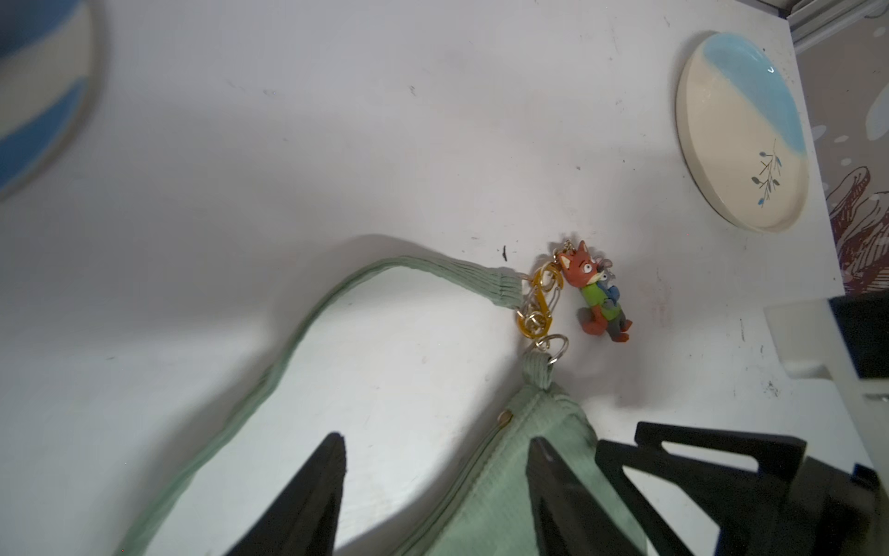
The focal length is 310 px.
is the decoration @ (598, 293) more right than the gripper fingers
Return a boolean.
True
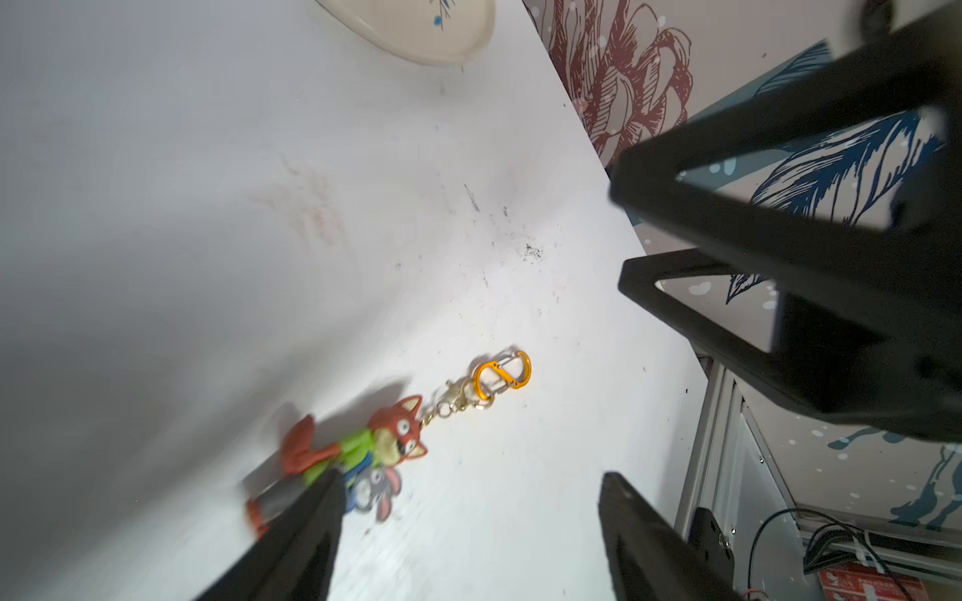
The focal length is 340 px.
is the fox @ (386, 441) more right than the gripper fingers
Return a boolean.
False
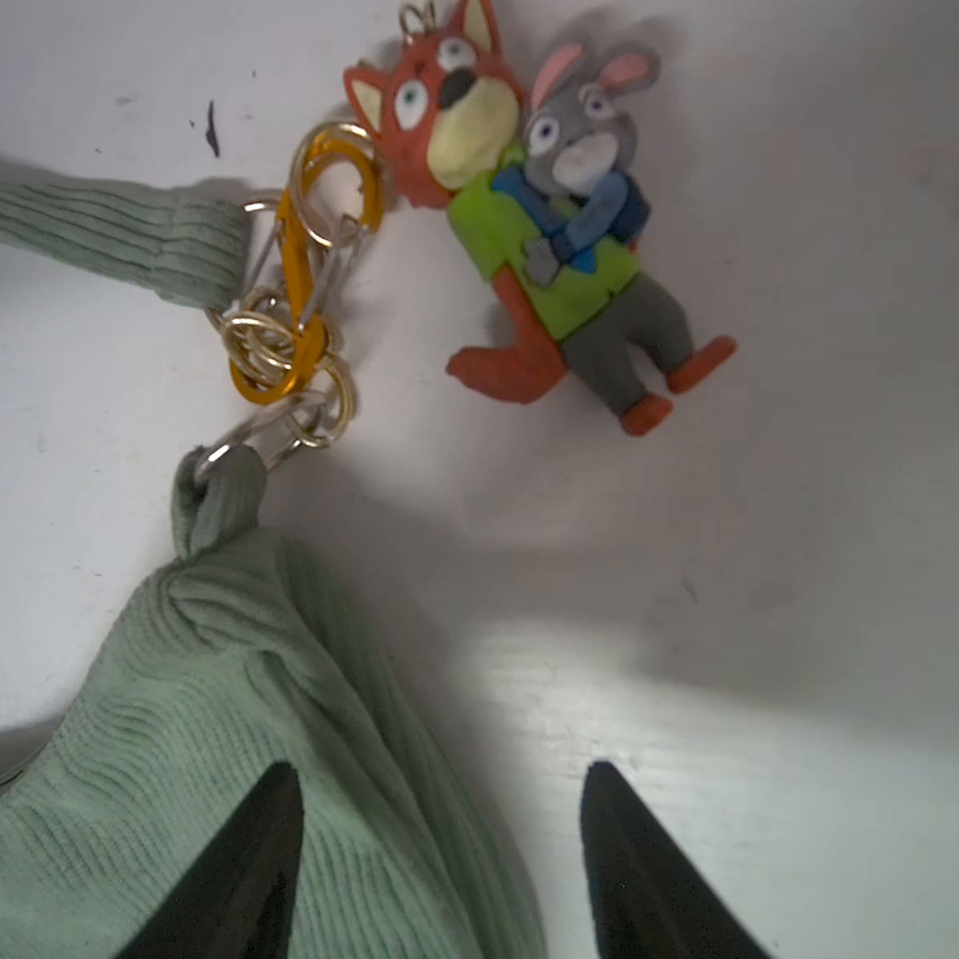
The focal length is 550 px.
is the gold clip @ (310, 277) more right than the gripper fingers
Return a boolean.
False
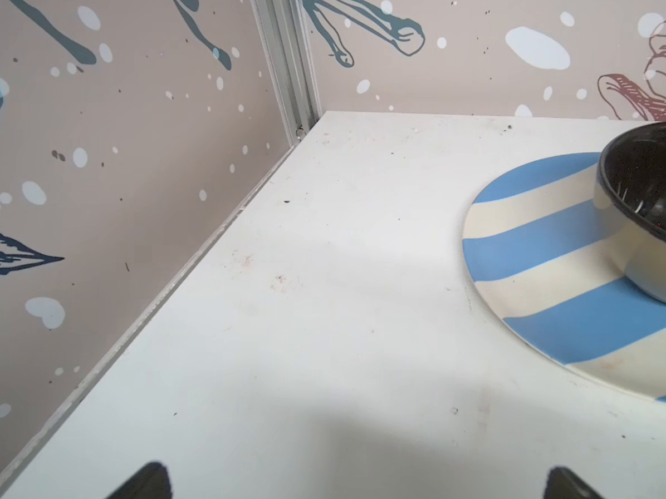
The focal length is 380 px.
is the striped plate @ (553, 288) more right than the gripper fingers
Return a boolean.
True
